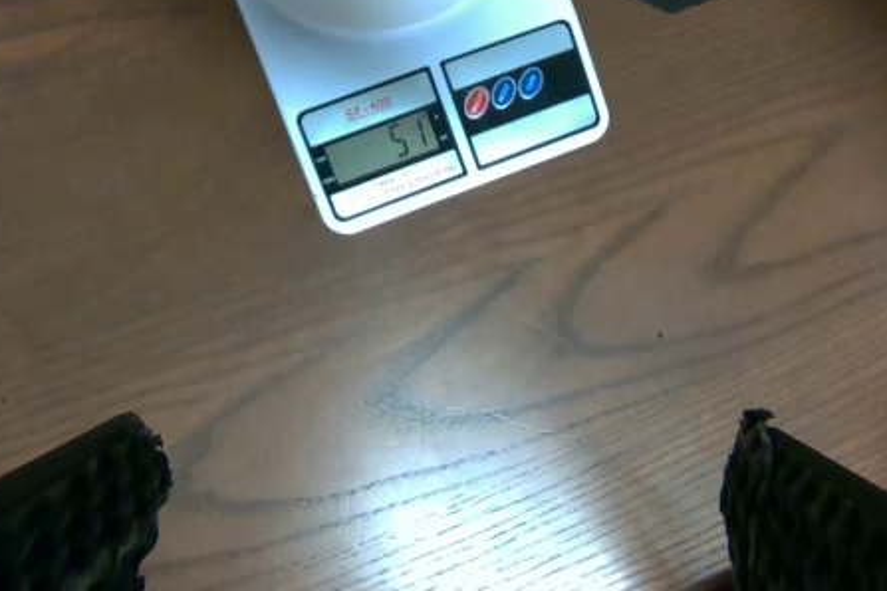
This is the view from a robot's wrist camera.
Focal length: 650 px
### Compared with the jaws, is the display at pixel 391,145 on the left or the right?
Left.

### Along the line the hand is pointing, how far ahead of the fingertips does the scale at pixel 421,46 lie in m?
0.25m.

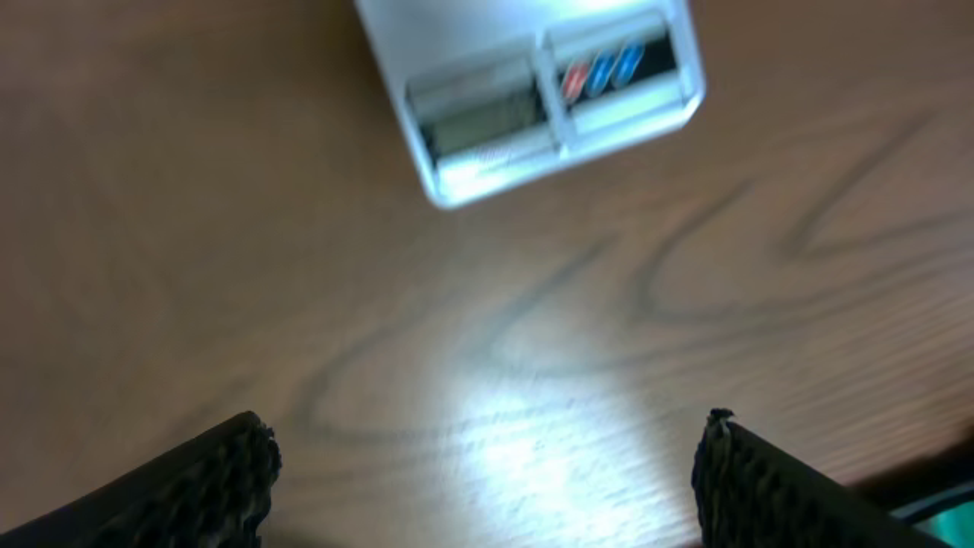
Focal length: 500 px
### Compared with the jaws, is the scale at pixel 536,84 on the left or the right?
Right.

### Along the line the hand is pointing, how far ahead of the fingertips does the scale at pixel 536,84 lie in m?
0.20m.

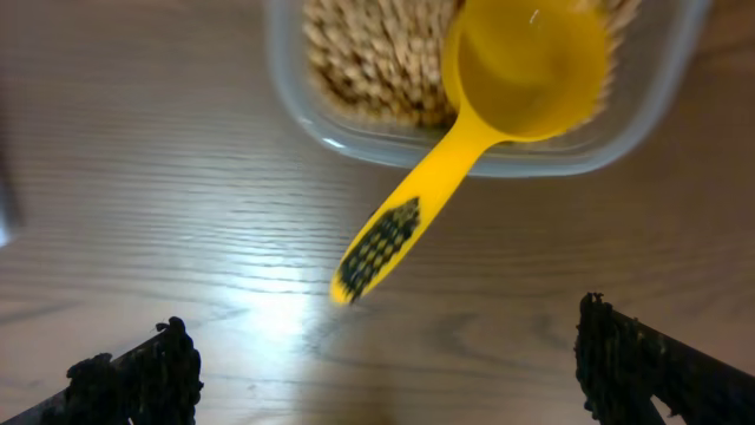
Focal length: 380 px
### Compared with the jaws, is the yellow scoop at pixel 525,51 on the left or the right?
Right.

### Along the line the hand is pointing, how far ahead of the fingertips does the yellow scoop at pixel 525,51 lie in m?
0.10m.

